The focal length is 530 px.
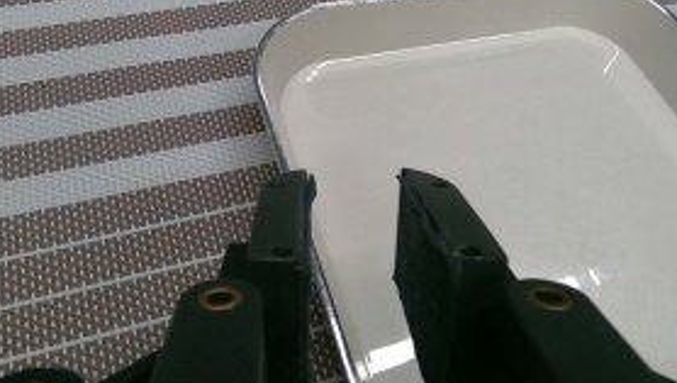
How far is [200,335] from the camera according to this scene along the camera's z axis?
0.062 m

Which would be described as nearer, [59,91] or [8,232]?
[8,232]

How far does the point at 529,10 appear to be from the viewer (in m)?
0.200

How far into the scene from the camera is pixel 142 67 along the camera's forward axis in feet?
0.593

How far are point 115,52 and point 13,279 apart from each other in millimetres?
87

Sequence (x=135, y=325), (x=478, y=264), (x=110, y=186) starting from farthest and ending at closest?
(x=110, y=186), (x=135, y=325), (x=478, y=264)

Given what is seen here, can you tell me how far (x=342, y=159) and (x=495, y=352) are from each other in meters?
0.098

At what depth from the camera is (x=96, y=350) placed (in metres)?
0.132

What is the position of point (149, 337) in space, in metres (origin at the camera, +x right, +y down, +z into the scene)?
(-0.049, 0.038, 0.134)

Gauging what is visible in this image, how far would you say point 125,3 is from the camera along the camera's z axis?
0.199 metres

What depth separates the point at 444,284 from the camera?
7.4 cm

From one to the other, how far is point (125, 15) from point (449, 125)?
0.127m

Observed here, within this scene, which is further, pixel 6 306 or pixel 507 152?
pixel 507 152

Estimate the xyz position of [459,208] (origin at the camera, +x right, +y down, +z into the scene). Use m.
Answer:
(0.019, 0.003, 0.085)

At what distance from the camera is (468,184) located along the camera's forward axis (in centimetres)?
16.6

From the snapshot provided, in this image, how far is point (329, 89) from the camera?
17.5cm
